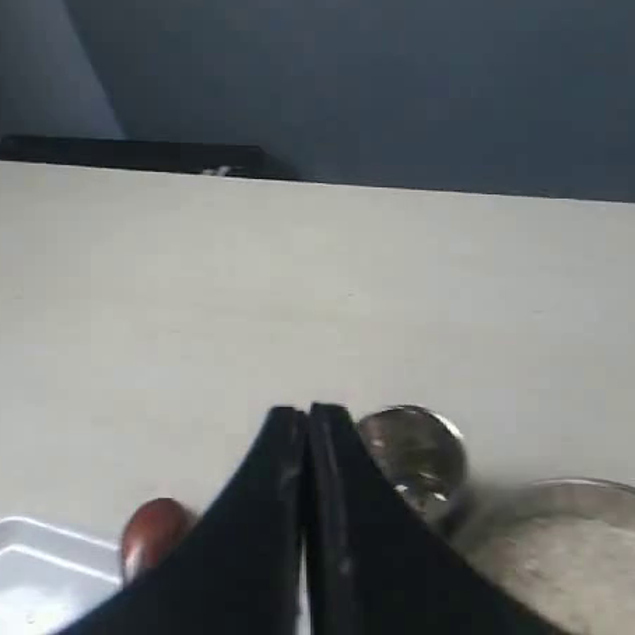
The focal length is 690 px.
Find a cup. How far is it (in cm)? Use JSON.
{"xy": [416, 453], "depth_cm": 37.4}
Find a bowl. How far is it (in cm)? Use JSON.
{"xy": [595, 558], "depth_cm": 32.6}
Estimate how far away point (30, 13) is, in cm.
112.0
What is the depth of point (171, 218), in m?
0.71
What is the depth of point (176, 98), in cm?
111.7
